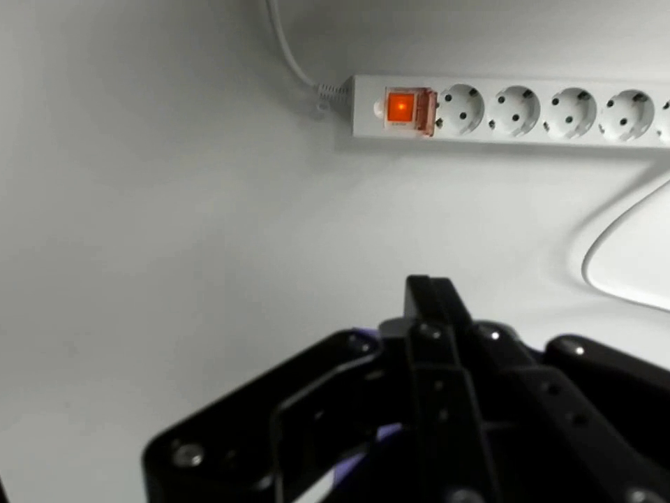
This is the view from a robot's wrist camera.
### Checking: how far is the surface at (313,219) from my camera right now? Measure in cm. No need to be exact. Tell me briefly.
49 centimeters or so.

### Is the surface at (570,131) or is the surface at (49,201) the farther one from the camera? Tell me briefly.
Farther: the surface at (49,201)

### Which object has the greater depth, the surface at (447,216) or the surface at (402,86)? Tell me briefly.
The surface at (447,216), by depth.

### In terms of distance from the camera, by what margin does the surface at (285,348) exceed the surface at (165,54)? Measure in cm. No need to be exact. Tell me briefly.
About 11 centimeters further away.

